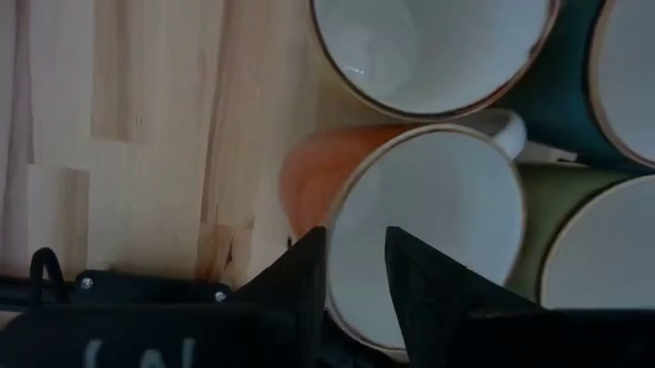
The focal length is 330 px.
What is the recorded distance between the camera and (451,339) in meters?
0.06

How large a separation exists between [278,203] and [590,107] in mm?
229

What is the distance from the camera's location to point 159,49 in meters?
0.26

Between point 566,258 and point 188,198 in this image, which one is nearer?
point 566,258

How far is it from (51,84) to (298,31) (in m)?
0.20

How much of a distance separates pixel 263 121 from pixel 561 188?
0.710 feet

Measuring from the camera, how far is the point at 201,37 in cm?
26.2

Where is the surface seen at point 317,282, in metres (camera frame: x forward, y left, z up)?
(0.081, 0.003, -0.023)

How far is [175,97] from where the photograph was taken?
270 millimetres

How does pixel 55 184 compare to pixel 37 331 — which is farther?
pixel 55 184

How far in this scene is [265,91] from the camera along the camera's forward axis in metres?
0.28

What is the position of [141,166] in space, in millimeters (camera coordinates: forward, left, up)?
(278, 159, 18)

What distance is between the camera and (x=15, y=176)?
0.27 metres

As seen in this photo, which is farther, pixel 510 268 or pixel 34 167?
pixel 34 167

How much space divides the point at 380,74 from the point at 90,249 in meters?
0.29

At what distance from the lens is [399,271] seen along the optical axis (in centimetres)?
8.9

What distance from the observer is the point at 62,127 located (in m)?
0.27
